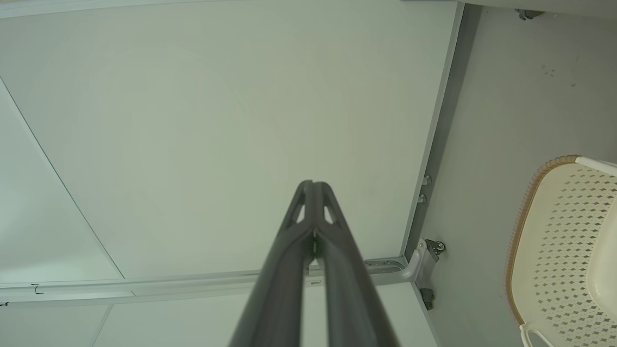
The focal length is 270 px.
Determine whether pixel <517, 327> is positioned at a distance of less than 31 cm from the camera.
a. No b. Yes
a
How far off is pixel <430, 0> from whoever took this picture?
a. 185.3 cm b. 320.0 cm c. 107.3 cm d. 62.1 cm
d
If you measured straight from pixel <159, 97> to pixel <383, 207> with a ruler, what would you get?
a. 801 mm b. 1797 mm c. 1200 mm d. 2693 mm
a
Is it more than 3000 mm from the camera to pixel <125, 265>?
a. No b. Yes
a
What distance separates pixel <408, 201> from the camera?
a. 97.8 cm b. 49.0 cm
a
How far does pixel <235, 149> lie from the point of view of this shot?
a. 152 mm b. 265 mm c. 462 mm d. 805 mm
d
